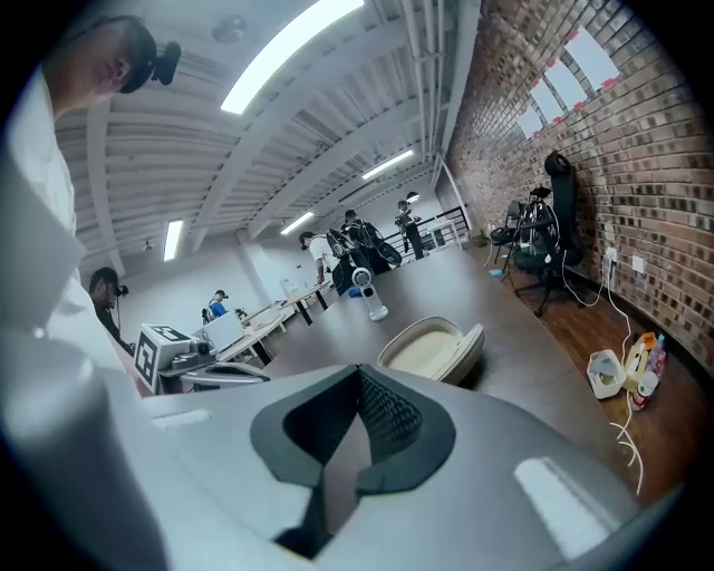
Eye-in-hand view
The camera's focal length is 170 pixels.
**Question:** Report the depth value at the spot at pixel [247, 191]. Roughly is fine.
**Answer:** 2.8 m.

**Question:** Estimate the camera's range to the case near [434, 346]. Roughly is fine.
**Answer:** 0.3 m.

**Question:** Estimate the distance that separates the case near [434, 346] and the spot at pixel [394, 230]. Roughly is fine.
**Answer:** 4.8 m.

**Question:** Say the depth of the spot at pixel [394, 230]. Roughly is fine.
**Answer:** 4.7 m.

**Question:** The spot at pixel [277, 185]: less than 2 m from camera?
**Answer:** No.

